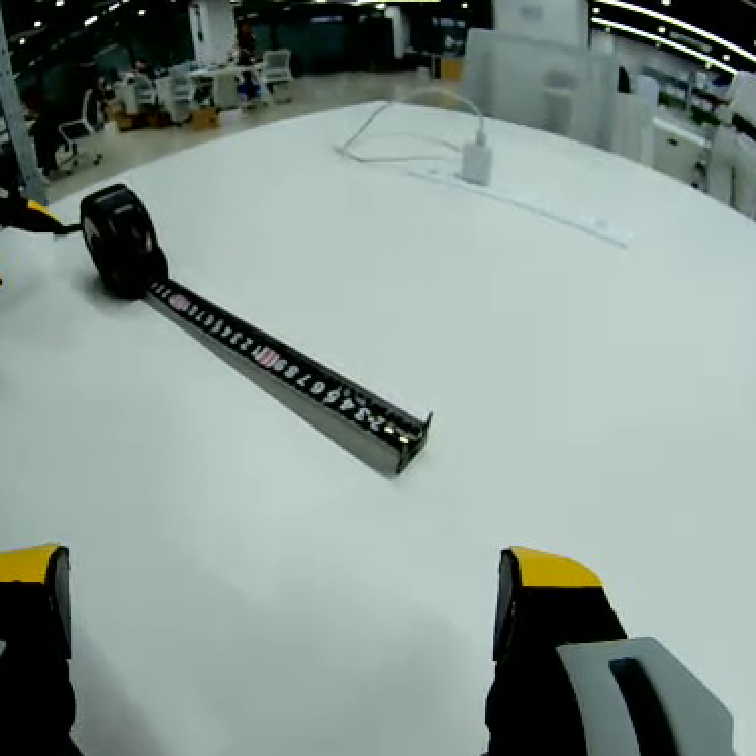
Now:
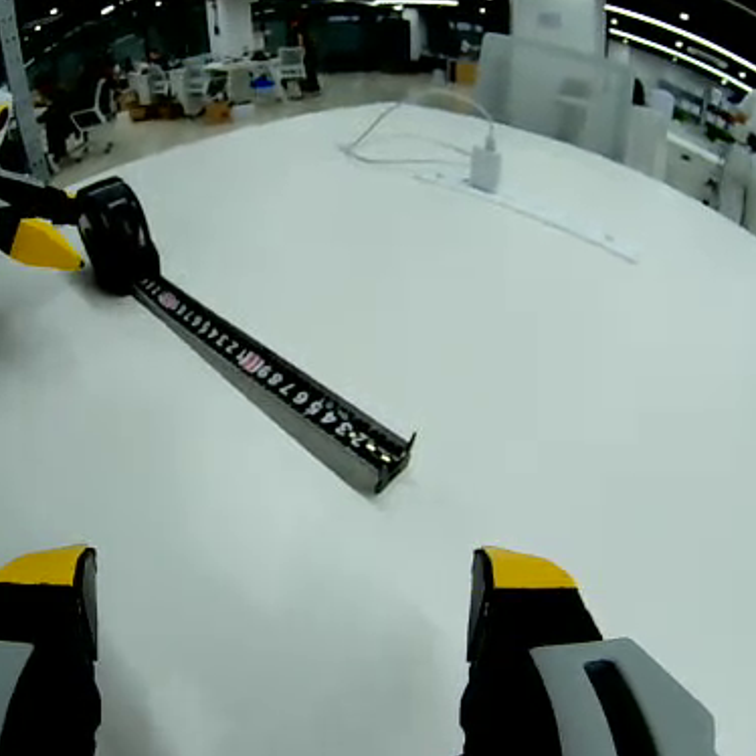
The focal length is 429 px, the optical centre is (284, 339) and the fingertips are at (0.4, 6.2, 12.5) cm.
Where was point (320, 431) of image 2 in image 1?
[340, 418]
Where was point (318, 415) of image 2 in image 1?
[336, 403]
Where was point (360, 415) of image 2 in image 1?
[377, 400]
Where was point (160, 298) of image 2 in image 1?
[171, 300]
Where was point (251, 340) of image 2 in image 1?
[265, 336]
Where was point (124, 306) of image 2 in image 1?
[134, 309]
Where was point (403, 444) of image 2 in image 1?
[420, 425]
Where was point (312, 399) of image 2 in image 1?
[329, 388]
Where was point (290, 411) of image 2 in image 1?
[308, 400]
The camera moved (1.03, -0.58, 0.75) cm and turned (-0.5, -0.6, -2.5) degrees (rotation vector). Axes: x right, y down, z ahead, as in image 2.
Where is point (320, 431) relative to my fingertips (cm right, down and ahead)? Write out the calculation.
Same point in image 1: (340, 418)
Lens distortion: small
With the camera's turn undone = (340, 418) rotated by (0.5, 0.6, 2.5) degrees = (341, 417)
Shift in x = 341 - 320 = 21 px
Pixels from centre = 341 - 284 = 57 px
Depth = (focal length * move right - pixels from centre * move ahead) / shift = (429 * 1.03 - 57 * 0.75) / 21 = (441.87 - 42.75) / 21 = 399.12 / 21 = 19.0 cm
Right of the camera = (x - centre x) * depth / focal length = (320 - 284) * 19.0 / 429 = 1.6 cm
Down from the camera = (y - centre y) * depth / focal length = (431 - 339) * 19.0 / 429 = 4.1 cm
From the fingertips = (right, down, depth) - fingertips = (1.6, 4.1, 19.0) - (0.4, 6.2, 12.5) = (1.2, -2.1, 6.5) cm
Is that point where the fingertips would close? no
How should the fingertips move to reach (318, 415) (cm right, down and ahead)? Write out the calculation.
Same point in image 1: (336, 403)
Lens distortion: small
With the camera's turn undone = (336, 403) rotated by (0.5, 0.6, 2.5) degrees = (338, 402)
Shift in x = 338 - 318 = 20 px
Pixels from centre = 338 - 284 = 54 px
Depth = (focal length * move right - pixels from centre * move ahead) / shift = (429 * 1.03 - 54 * 0.75) / 20 = (441.87 - 40.5) / 20 = 401.37 / 20 = 20.1 cm
Right of the camera = (x - centre x) * depth / focal length = (318 - 284) * 20.1 / 429 = 1.6 cm
Down from the camera = (y - centre y) * depth / focal length = (415 - 339) * 20.1 / 429 = 3.6 cm
From the fingertips = (right, down, depth) - fingertips = (1.6, 3.6, 20.1) - (0.4, 6.2, 12.5) = (1.2, -2.6, 7.6) cm
Is that point where the fingertips would close? no
